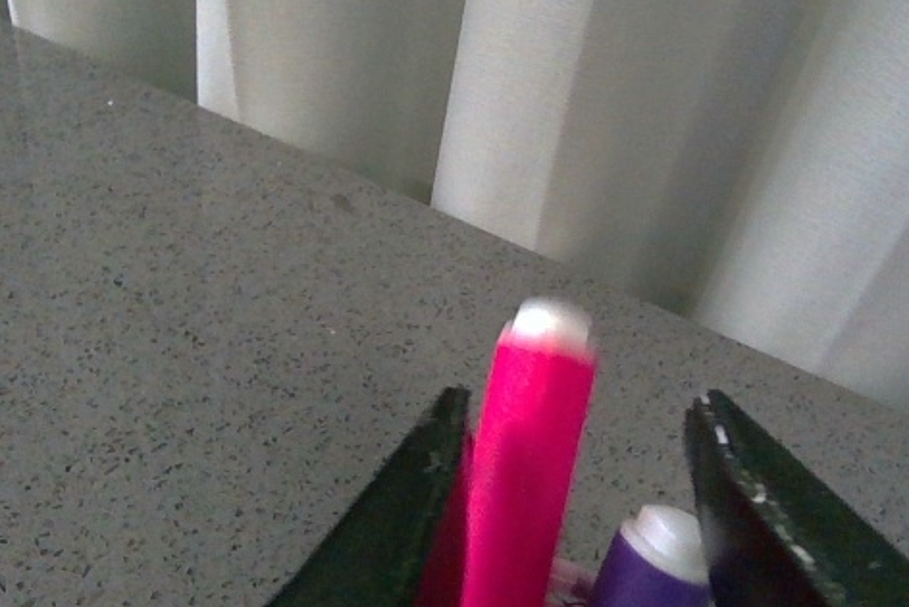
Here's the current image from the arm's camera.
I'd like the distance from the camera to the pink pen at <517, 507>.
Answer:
Approximately 10.3 cm.
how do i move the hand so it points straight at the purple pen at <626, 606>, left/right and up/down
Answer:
You'd go 0.8 cm right and 1.9 cm down.
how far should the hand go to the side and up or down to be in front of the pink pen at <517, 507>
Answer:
You'd go 0.6 cm left and 1.3 cm down.
